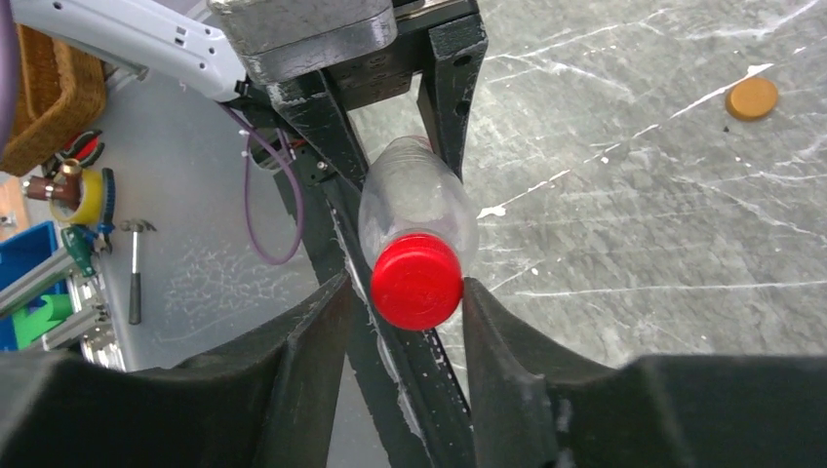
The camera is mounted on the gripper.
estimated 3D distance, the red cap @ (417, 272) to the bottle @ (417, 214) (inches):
1.6
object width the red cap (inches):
1.2
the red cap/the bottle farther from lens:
bottle
